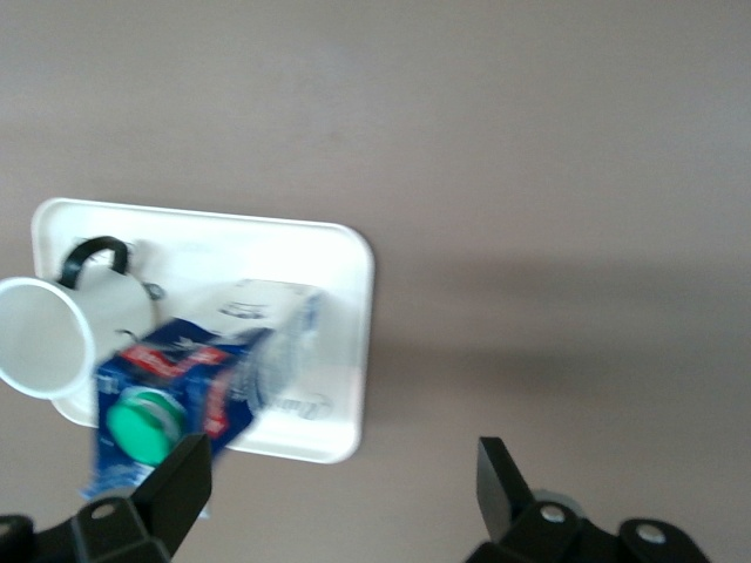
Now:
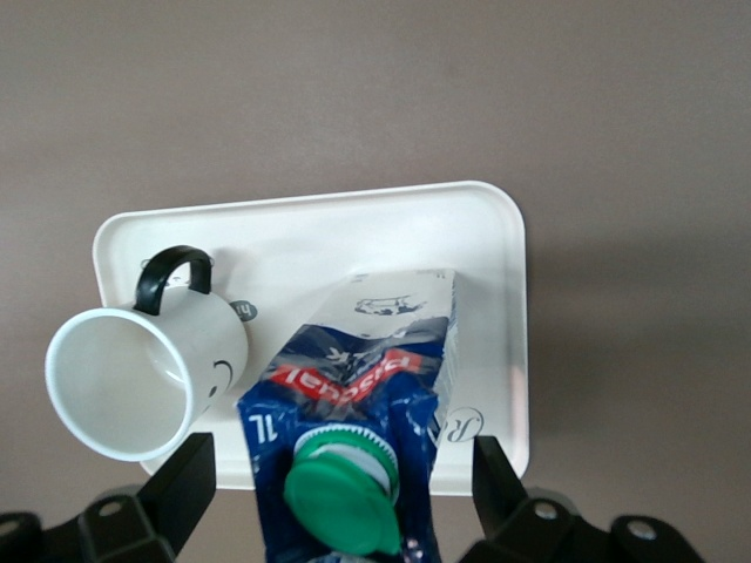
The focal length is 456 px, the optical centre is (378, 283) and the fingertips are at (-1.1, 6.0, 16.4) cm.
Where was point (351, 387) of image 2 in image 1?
[176, 367]
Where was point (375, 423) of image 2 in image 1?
[175, 392]
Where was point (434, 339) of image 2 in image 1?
[244, 344]
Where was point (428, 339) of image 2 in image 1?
[241, 343]
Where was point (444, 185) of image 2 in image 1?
[317, 224]
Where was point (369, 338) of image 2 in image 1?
[216, 333]
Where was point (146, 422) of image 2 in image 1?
[53, 369]
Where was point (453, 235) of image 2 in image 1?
[324, 261]
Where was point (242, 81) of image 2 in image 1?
[172, 111]
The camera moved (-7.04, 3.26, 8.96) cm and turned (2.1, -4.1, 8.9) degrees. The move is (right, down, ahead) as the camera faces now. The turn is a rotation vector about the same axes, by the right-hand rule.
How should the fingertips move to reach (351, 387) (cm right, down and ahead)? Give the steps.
Match in image 1: (176, 367)
Lens distortion: small
Corrected for the turn = (176, 367) rotated by (-2.1, 4.1, -8.9) degrees = (228, 409)
Parallax in x = 228 - 351 = -123 px
Pixels from centre = 228 - 378 = -150 px
Depth = (focal length * move right - pixels from centre * move ahead) / parallax = (456 * (-7.04) - (-150) * 8.96) / (-123) = (-3210.24 - (-1344)) / (-123) = -1866.24 / (-123) = 15.2 cm
Right of the camera = (x - centre x) * depth / focal length = (351 - 378) * 15.2 / 456 = -0.9 cm
Down from the camera = (y - centre y) * depth / focal length = (387 - 283) * 15.2 / 456 = 3.5 cm
Offset = (right, down, depth) - fingertips = (-0.9, 3.5, 15.2) - (-1.1, 6.0, 16.4) = (0.2, -2.5, -1.2) cm
Is that point where the fingertips would close? no
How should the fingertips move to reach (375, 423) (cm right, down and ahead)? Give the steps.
Match in image 1: (175, 392)
Lens distortion: small
Corrected for the turn = (175, 392) rotated by (-2.1, 4.1, -8.9) degrees = (231, 434)
Parallax in x = 231 - 375 = -144 px
Pixels from centre = 231 - 378 = -147 px
Depth = (focal length * move right - pixels from centre * move ahead) / parallax = (456 * (-7.04) - (-147) * 8.96) / (-144) = (-3210.24 - (-1317.12)) / (-144) = -1893.12 / (-144) = 13.1 cm
Right of the camera = (x - centre x) * depth / focal length = (375 - 378) * 13.1 / 456 = -0.1 cm
Down from the camera = (y - centre y) * depth / focal length = (423 - 283) * 13.1 / 456 = 4.0 cm
Offset = (right, down, depth) - fingertips = (-0.1, 4.0, 13.1) - (-1.1, 6.0, 16.4) = (1.0, -2.0, -3.3) cm
Is that point where the fingertips would close? no
